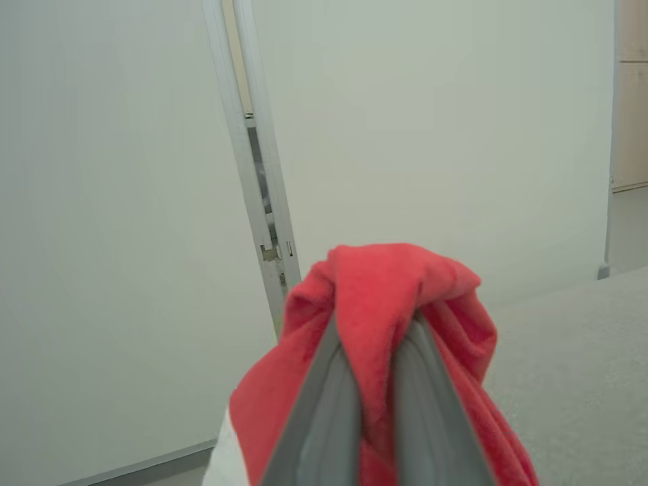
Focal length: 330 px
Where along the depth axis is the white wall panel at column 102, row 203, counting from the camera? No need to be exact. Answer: Roughly 26 inches from the viewpoint.
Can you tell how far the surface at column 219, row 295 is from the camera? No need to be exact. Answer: Around 29 inches.
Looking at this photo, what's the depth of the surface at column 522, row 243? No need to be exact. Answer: Approximately 34 inches.
